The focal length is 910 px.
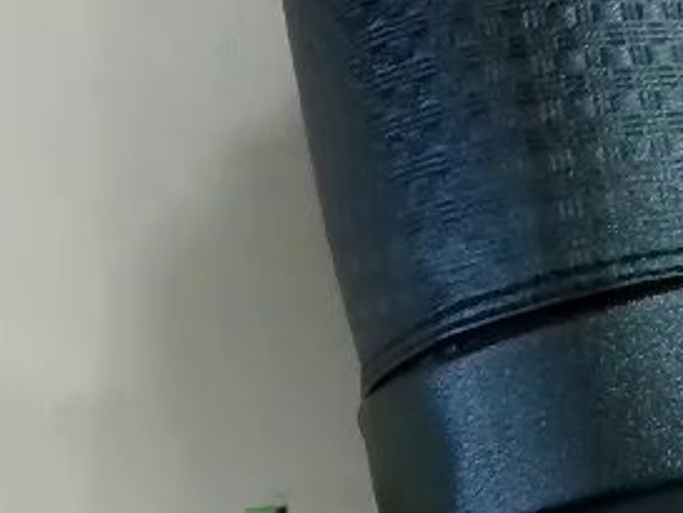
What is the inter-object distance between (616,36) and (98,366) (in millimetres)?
126

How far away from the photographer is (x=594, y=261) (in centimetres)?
9.8

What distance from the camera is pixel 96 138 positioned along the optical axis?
0.549ft

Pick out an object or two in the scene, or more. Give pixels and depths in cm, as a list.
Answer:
- shoe (569, 156): 10.0 cm

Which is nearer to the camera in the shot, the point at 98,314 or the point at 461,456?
the point at 461,456

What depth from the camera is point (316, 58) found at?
0.12 m

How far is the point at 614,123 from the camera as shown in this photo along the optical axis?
9.9 centimetres

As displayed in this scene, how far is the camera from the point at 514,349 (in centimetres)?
9.9

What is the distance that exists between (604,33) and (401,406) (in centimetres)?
5.0

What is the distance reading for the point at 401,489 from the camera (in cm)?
10.7

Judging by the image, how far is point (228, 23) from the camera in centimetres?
16.2

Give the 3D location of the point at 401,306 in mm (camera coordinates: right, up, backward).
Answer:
(7, -6, -110)

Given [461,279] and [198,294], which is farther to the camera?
[198,294]

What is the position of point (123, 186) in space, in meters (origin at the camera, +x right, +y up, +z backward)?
(-0.042, 0.014, -0.171)

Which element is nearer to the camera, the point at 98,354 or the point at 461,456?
the point at 461,456

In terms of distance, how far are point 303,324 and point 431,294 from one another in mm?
78

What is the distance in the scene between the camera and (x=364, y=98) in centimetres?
11.5
